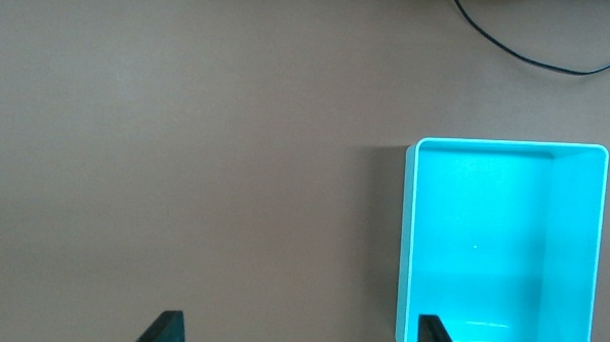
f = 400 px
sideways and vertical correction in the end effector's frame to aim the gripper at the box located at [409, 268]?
4.5 in right; 3.8 in down
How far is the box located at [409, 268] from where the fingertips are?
14.2 in
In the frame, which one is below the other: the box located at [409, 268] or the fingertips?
the fingertips
